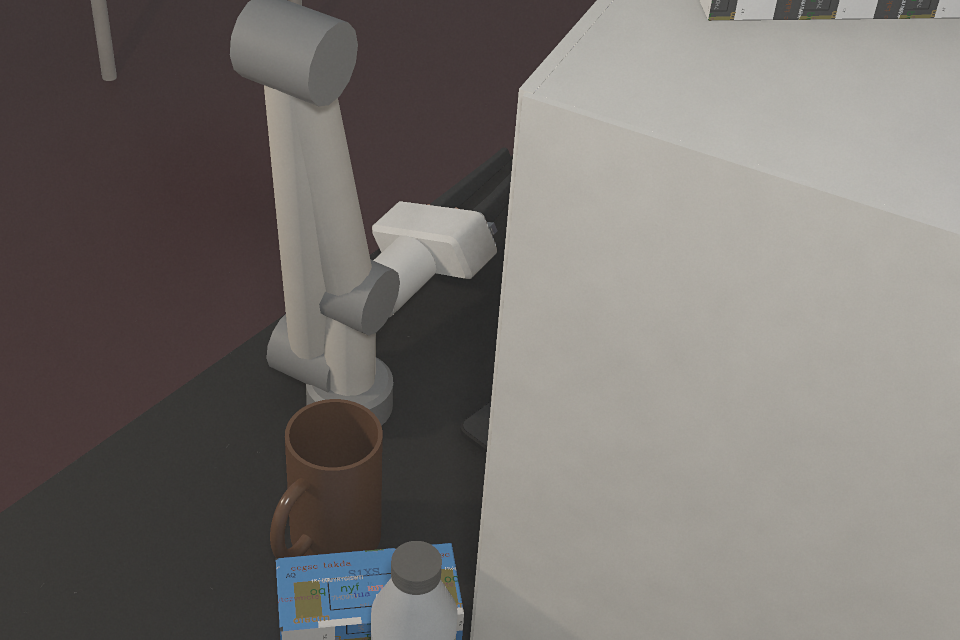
Weighing the spot at (312, 333) against the spot at (439, 147) for camera distance, the nearer is the spot at (312, 333).
Weighing the mug @ (330, 493) against the spot at (631, 620) for camera distance, the nearer is the spot at (631, 620).
Weighing the spot at (485, 191) against the spot at (724, 358) for camera distance, the nearer is the spot at (724, 358).
Weighing the spot at (661, 561) against the spot at (359, 547) for camera distance, the nearer is the spot at (661, 561).
